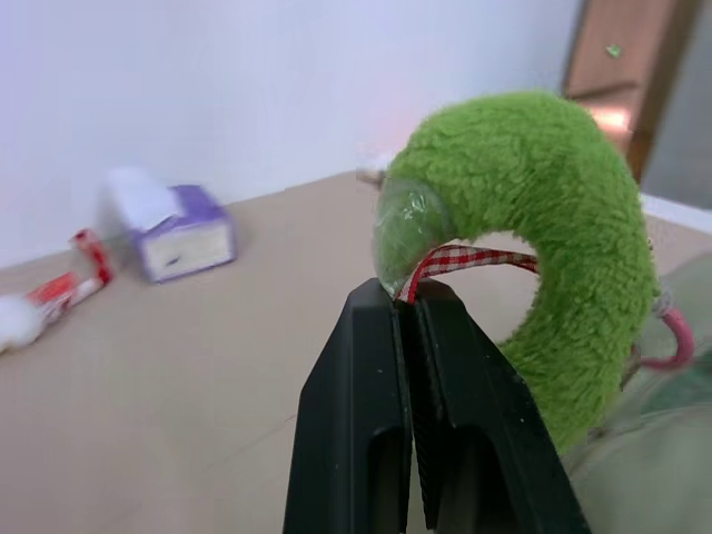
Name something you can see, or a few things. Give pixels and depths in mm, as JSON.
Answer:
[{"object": "keychain", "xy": [534, 233], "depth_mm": 87}]

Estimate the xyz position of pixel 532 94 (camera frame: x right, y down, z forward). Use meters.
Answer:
(0.034, -0.034, 0.087)

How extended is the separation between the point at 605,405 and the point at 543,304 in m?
0.024

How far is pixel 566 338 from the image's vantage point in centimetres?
8.7

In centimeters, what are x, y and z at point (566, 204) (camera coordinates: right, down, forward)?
(3.9, -1.2, 8.2)

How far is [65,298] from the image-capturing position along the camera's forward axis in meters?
0.414

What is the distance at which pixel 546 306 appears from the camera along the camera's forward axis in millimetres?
91

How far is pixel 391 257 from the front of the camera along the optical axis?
0.088 m

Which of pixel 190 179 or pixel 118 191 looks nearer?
pixel 118 191

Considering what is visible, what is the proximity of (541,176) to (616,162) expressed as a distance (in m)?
0.015

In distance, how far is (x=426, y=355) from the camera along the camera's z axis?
69mm

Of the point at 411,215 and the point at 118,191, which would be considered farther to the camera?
the point at 118,191

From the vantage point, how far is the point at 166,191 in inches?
19.14

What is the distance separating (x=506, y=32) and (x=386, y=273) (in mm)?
990

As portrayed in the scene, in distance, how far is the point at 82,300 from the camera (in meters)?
0.431

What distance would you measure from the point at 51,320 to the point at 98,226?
0.171m

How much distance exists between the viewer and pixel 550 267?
0.289 feet
